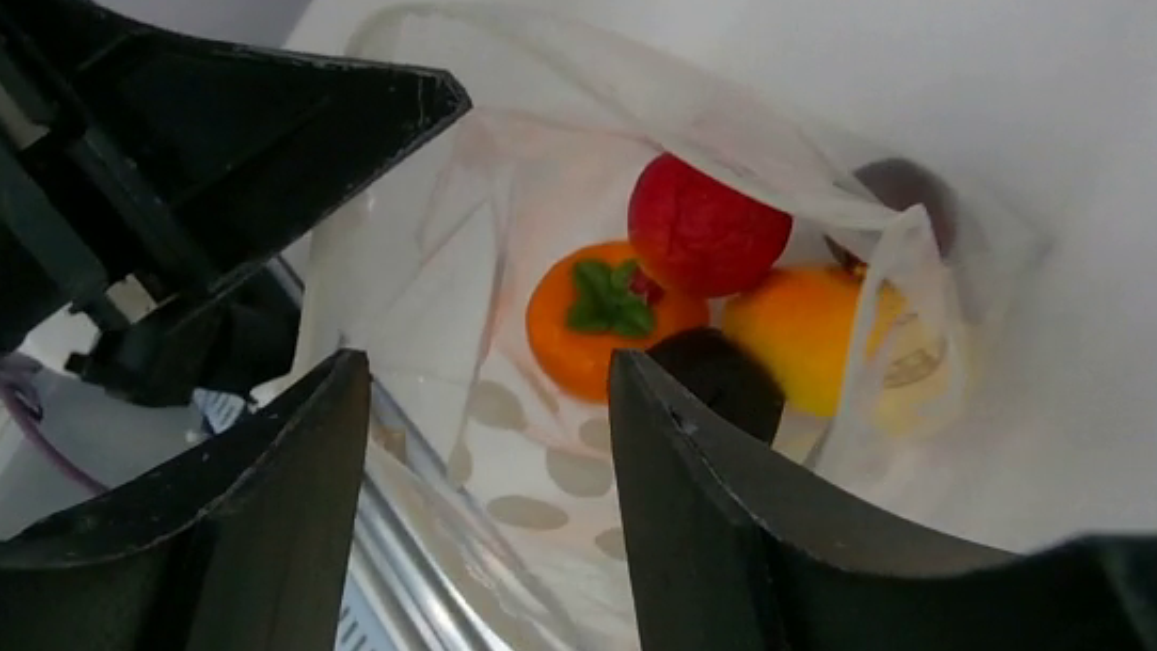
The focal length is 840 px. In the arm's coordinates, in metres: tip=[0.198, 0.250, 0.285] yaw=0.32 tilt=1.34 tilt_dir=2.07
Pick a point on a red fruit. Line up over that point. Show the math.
Red fruit: at (705, 240)
Going straight down, the gripper lands at: (866, 507)
Offset right in the picture ≈ -0.026 m
Offset up in the picture ≈ 0.099 m
Picture right, in the arm's axes = (cos(yaw), sin(yaw)) = (cos(0.32), sin(0.32)) = (0.949, 0.315)
Picture up, in the arm's axes = (-sin(yaw), cos(yaw)) = (-0.315, 0.949)
Move = offset right × picture right + offset up × picture up = -0.026 × (0.949, 0.315) + 0.099 × (-0.315, 0.949) = (-0.056, 0.086) m
New position = tip + move = (0.198, 0.250) + (-0.056, 0.086) = (0.142, 0.336) m
Distance to move = √((-0.056)² + 0.086²) = 0.103 m
Lined up to begin with (within 0.02 m)? 0.103 ≥ 0.02, so no
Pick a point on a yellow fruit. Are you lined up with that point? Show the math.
Yellow fruit: at (795, 321)
Going straight down, the gripper lands at: (866, 507)
Offset right in the picture ≈ 0.000 m
Offset up in the picture ≈ 0.063 m
Picture right, in the arm's axes = (cos(yaw), sin(yaw)) = (cos(0.32), sin(0.32)) = (0.949, 0.315)
Picture up, in the arm's axes = (-sin(yaw), cos(yaw)) = (-0.315, 0.949)
Move = offset right × picture right + offset up × picture up = 0.000 × (0.949, 0.315) + 0.063 × (-0.315, 0.949) = (-0.020, 0.060) m
New position = tip + move = (0.198, 0.250) + (-0.020, 0.060) = (0.178, 0.310) m
Distance to move = √((-0.020)² + 0.060²) = 0.063 m
Lined up (within 0.02 m)? 0.063 ≥ 0.02, so no
